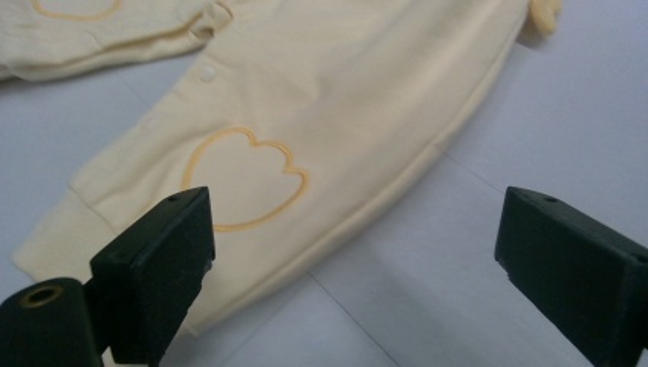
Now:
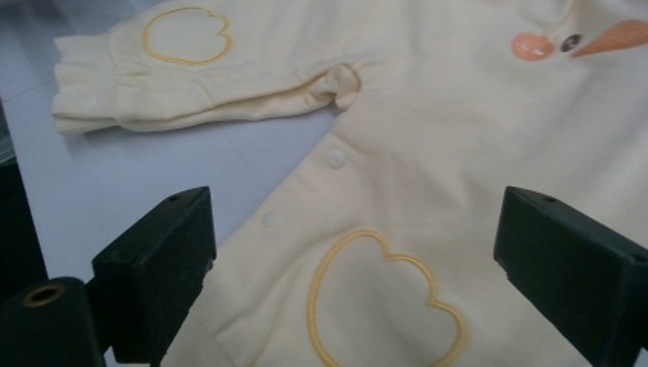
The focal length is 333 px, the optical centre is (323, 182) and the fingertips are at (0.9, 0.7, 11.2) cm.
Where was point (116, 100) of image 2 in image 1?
[4, 47]
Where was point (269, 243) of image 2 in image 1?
[148, 142]
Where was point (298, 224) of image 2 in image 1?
[173, 125]
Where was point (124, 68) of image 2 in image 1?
[11, 22]
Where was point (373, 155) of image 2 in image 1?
[239, 67]
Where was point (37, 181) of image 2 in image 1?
out of view
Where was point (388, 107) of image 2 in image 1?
[255, 32]
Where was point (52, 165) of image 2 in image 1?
out of view
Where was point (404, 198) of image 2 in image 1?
[266, 98]
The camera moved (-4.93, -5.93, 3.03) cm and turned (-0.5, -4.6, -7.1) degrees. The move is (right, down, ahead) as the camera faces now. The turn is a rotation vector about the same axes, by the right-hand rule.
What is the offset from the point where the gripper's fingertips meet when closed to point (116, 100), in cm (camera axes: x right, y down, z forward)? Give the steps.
In image 1: (4, 47)
Lens distortion: small
Without the rotation = (4, 47) rotated by (0.5, 4.6, 7.1) degrees = (68, 18)
Parallax in y = 18 - 100 = -82 px
Pixels from centre = 18 - 182 = -164 px
Depth = (focal length * move down - pixels from centre * move ahead) / parallax = (333 * (-5.93) - (-164) * 3.03) / (-82) = (-1974.69 - (-496.92)) / (-82) = -1477.77 / (-82) = 18.0 cm
Right of the camera = (x - centre x) * depth / focal length = (116 - 323) * 18.0 / 333 = -11.2 cm
Down from the camera = (y - centre y) * depth / focal length = (100 - 182) * 18.0 / 333 = -4.4 cm
Offset = (right, down, depth) - fingertips = (-11.2, -4.4, 18.0) - (0.9, 0.7, 11.2) = (-12.1, -5.1, 6.8) cm
If I closed now, would that point be between the fingertips? no
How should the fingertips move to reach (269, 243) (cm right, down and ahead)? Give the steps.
In image 1: (148, 142)
Lens distortion: small
Without the rotation = (148, 142) rotated by (0.5, 4.6, 7.1) degrees = (187, 122)
Parallax in y = 122 - 243 = -121 px
Pixels from centre = 122 - 182 = -60 px
Depth = (focal length * move down - pixels from centre * move ahead) / parallax = (333 * (-5.93) - (-60) * 3.03) / (-121) = (-1974.69 - (-181.8)) / (-121) = -1792.89 / (-121) = 14.8 cm
Right of the camera = (x - centre x) * depth / focal length = (269 - 323) * 14.8 / 333 = -2.4 cm
Down from the camera = (y - centre y) * depth / focal length = (243 - 182) * 14.8 / 333 = 2.7 cm
Offset = (right, down, depth) - fingertips = (-2.4, 2.7, 14.8) - (0.9, 0.7, 11.2) = (-3.3, 2.0, 3.6) cm
If I closed now, would that point be between the fingertips? no
